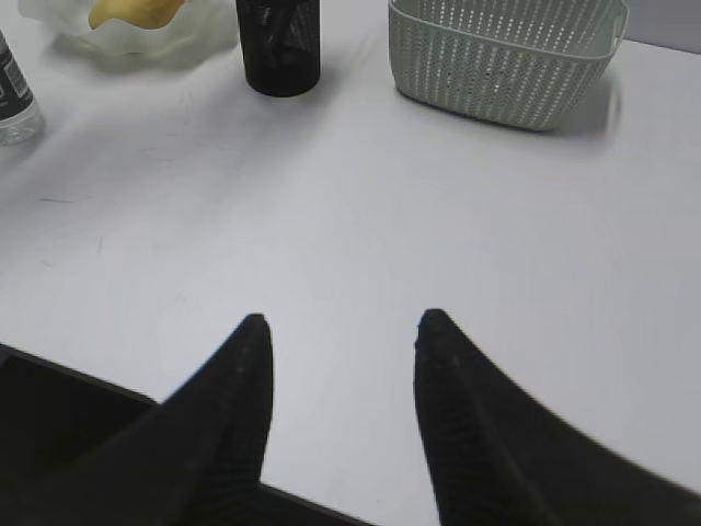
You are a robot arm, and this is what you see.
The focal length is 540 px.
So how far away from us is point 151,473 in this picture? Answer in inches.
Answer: 2.5 in.
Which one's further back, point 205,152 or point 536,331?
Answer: Point 205,152.
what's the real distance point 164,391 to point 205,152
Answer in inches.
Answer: 8.5 in.
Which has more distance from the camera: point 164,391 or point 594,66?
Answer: Point 594,66.
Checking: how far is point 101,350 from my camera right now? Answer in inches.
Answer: 14.1 in.
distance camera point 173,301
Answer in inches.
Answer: 15.0 in.
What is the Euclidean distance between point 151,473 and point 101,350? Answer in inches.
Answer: 13.0 in.
